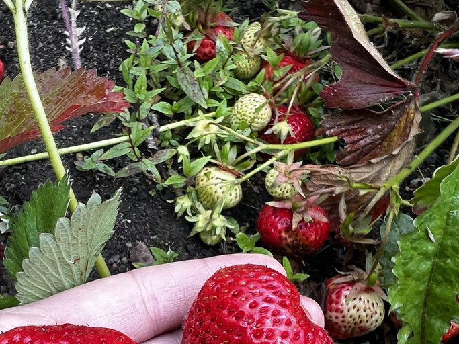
farther from camera: the plant stalk at (36,99) or the unripe white strawberry at (351,306)? Answer in a sentence. -> Of the plant stalk at (36,99) and the unripe white strawberry at (351,306), the one sitting further away is the unripe white strawberry.
What's the range from the camera to the point at (375,159)? Answer in a sentence. -> From the viewpoint of this photo, the point at (375,159) is 345 mm away.
Tell me how far into the scene the point at (201,195) sits, measured from the camera. Answer in a sentence. -> The distance between the lens and the point at (201,195) is 370 mm.
Out of the point at (207,305) and the point at (406,124), which one is the farther away? Answer in a sentence. -> Comparing the point at (207,305) with the point at (406,124), the object at greater depth is the point at (406,124).
